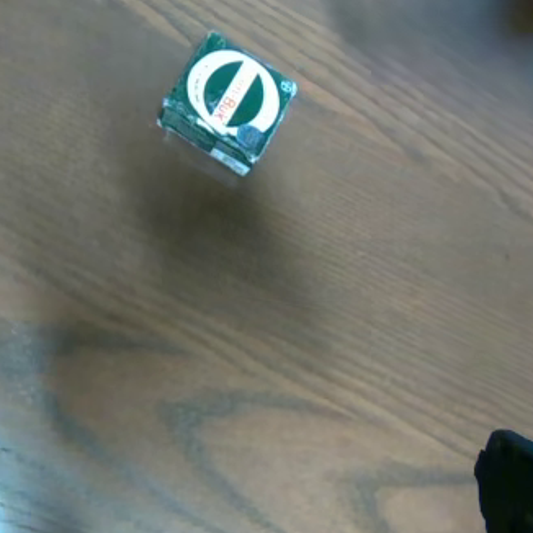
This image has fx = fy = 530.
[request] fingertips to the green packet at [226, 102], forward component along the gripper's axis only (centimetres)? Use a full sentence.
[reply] In the pointing direction, the distance still to close between the jaws and the green packet at [226, 102] is 24.3 cm.
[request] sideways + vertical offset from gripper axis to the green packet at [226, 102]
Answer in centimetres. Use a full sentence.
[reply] To center the green packet at [226, 102] on the tool axis, the gripper moves 0.4 cm to the right and 2.8 cm up.
